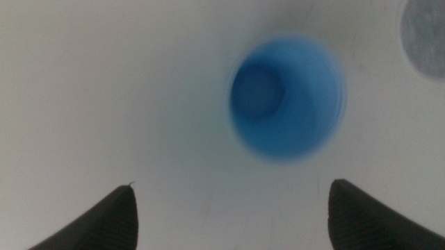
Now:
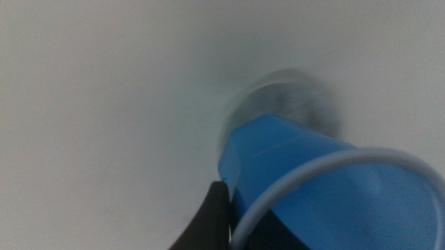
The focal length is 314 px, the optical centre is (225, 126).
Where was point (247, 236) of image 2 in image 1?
on the gripper
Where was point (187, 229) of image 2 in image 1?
on the gripper
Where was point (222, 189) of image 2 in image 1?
on the gripper
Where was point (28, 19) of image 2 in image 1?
out of view
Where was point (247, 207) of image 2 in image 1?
on the gripper
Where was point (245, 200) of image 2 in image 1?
on the gripper
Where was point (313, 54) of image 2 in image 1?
out of view
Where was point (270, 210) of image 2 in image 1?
on the gripper
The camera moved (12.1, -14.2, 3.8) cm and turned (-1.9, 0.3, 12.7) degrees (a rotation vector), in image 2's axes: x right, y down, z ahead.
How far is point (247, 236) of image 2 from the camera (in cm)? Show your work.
Same point in image 1: it moves with the camera, so can't triangulate
Depth ≈ 8.0 cm
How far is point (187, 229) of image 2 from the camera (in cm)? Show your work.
Same point in image 1: it moves with the camera, so can't triangulate
Depth ≈ 8.4 cm
